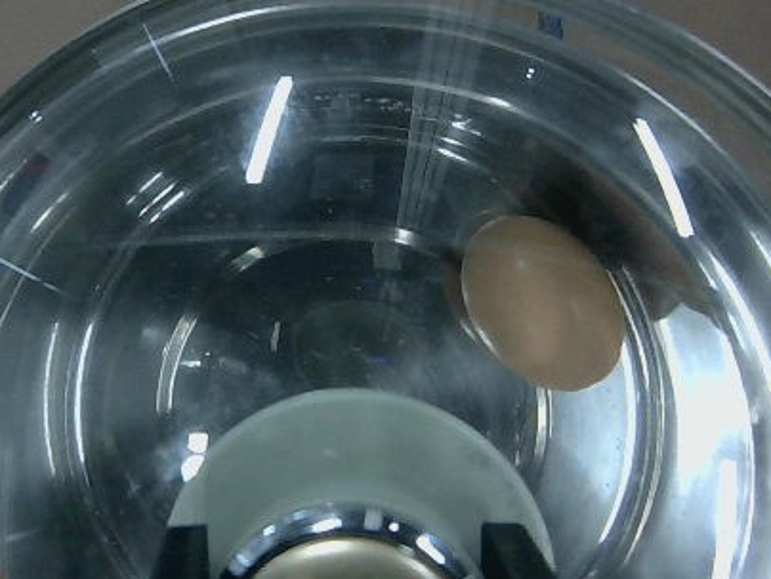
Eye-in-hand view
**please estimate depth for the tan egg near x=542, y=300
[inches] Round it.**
11 inches

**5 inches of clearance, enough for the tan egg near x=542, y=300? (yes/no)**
Yes

